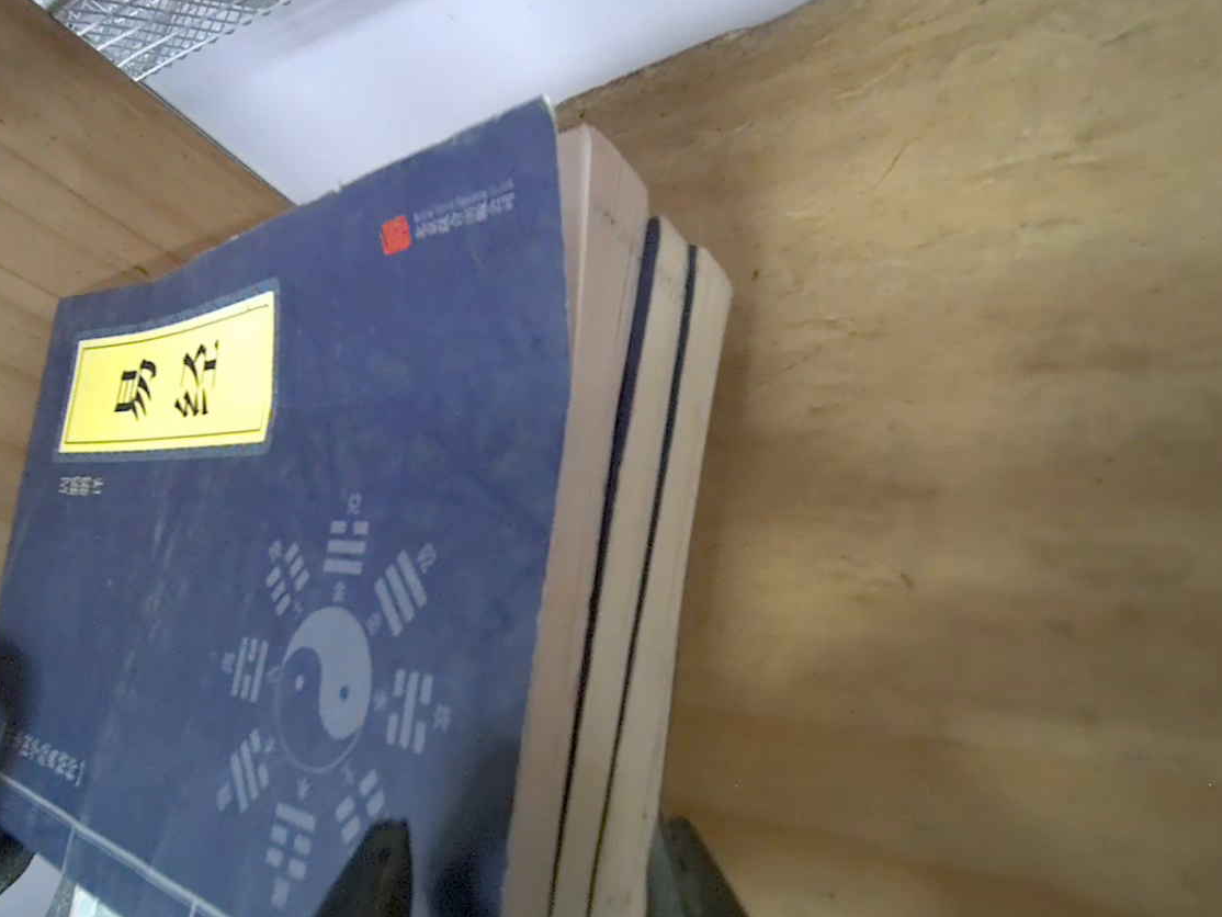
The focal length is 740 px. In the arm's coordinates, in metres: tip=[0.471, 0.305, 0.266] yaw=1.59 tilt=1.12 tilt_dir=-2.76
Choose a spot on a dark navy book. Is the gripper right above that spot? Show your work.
Dark navy book: at (291, 491)
Where the gripper would land: (516, 860)
Offset right in the image: about -0.043 m
Offset up in the image: about 0.056 m
Image right, in the arm's axes = (cos(yaw), sin(yaw)) = (cos(1.59), sin(1.59)) = (-0.019, 1.000)
Image up, in the arm's axes = (-sin(yaw), cos(yaw)) = (-1.000, -0.019)
Move = offset right * image right + offset up * image up = -0.043 * (-0.019, 1.000) + 0.056 * (-1.000, -0.019) = (-0.055, -0.044) m
New position = tip + move = (0.471, 0.305) + (-0.055, -0.044) = (0.416, 0.261) m
Length of the move = sqrt((-0.055)^2 + (-0.044)^2) = 0.070 m
Lined up (within 0.02 m)? 0.070 >= 0.02, so no
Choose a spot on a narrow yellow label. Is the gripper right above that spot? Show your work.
Narrow yellow label: at (174, 386)
Where the gripper would land: (516, 860)
Offset right in the image: about -0.083 m
Offset up in the image: about 0.090 m
Image right, in the arm's axes = (cos(yaw), sin(yaw)) = (cos(1.59), sin(1.59)) = (-0.019, 1.000)
Image up, in the arm's axes = (-sin(yaw), cos(yaw)) = (-1.000, -0.019)
Move = offset right * image right + offset up * image up = -0.083 * (-0.019, 1.000) + 0.090 * (-1.000, -0.019) = (-0.088, -0.085) m
New position = tip + move = (0.471, 0.305) + (-0.088, -0.085) = (0.383, 0.220) m
Length of the move = sqrt((-0.088)^2 + (-0.085)^2) = 0.122 m
Lined up (within 0.02 m)? 0.122 >= 0.02, so no
